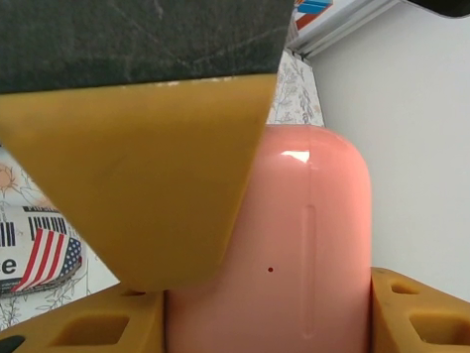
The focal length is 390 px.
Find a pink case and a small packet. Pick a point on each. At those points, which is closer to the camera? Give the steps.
Pink case: pixel (279, 319), depth ≈ 7.6 cm
Small packet: pixel (5, 250), depth ≈ 25.6 cm
Compare the depths: 7.6 < 25.6
Closer to the camera: pink case
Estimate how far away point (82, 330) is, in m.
0.069
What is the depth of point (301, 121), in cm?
67.4
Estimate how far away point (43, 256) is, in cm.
27.2
